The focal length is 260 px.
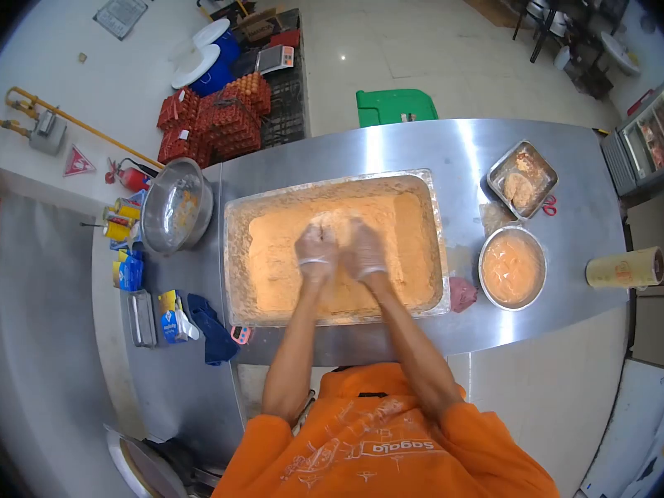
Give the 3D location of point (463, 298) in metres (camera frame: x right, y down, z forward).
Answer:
(0.340, 0.126, 0.591)

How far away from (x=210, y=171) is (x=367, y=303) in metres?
0.731

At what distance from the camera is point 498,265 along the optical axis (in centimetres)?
55.5

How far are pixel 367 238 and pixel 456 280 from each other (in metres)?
0.293

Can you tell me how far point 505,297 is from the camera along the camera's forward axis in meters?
0.538

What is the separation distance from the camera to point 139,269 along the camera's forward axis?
0.846 meters

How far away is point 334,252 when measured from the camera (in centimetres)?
48.9

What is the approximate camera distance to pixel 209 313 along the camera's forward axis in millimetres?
780

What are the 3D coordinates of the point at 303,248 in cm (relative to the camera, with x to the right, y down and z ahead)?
(-5.4, 0.0, 48.4)

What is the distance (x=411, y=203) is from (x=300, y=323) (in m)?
0.440

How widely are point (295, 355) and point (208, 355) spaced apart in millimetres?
524

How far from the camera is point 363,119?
43.12 inches

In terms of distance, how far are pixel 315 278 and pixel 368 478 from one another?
0.336m

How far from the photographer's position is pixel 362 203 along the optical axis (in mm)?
679

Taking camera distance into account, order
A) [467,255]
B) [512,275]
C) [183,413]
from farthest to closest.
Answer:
[183,413] → [467,255] → [512,275]

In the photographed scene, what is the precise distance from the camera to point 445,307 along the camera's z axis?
50.0cm

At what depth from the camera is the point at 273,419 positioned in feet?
1.063

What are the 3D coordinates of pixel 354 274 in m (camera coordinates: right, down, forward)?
(0.040, 0.047, 0.466)

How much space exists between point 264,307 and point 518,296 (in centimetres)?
71.6

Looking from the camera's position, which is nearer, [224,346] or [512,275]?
[512,275]

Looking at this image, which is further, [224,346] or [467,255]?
[224,346]

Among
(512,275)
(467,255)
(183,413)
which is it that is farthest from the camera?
(183,413)
